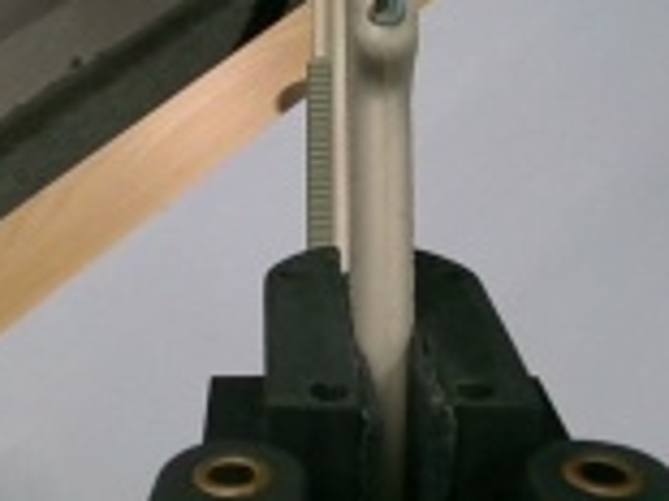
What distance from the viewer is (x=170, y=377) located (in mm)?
477

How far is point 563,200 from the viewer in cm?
54.0

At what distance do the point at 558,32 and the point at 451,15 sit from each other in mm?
75

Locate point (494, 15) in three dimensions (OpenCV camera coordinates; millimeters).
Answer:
(109, -163, 664)

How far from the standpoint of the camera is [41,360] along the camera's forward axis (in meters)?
0.490

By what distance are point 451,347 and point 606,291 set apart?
427 millimetres

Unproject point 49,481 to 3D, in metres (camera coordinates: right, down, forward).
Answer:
(-0.138, 0.112, 0.442)

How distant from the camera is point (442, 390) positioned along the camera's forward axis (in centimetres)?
8.1

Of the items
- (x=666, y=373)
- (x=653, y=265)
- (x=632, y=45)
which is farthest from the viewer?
(x=632, y=45)

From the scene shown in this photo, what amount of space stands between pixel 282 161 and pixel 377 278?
1.626 ft

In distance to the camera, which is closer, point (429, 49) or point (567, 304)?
point (567, 304)

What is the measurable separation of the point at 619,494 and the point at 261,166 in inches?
20.39

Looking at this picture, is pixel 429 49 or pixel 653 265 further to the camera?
pixel 429 49

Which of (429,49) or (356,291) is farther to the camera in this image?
(429,49)

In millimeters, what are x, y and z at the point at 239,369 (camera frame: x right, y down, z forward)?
(-49, 61, 477)

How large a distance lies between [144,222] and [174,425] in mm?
166

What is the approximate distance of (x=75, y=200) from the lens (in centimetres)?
59.7

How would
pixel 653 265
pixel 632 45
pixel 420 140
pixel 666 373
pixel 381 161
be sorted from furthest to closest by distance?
pixel 632 45 > pixel 420 140 > pixel 653 265 > pixel 666 373 > pixel 381 161

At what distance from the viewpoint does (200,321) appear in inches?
19.70

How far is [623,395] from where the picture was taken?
0.453 meters

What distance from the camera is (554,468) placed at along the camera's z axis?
0.075 metres

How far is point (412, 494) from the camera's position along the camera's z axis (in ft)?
0.284

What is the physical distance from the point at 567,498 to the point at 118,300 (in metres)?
0.465
